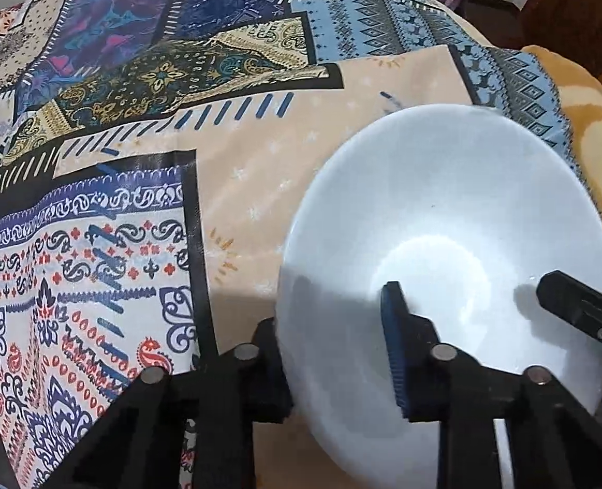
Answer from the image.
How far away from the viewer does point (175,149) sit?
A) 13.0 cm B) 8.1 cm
A
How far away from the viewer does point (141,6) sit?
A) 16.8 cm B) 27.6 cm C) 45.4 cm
B
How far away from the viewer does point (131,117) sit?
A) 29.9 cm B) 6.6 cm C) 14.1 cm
C
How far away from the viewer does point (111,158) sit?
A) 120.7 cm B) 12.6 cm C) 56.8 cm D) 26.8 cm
B
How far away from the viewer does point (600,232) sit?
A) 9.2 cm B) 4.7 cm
A
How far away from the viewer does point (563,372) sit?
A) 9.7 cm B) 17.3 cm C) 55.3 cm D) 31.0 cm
A
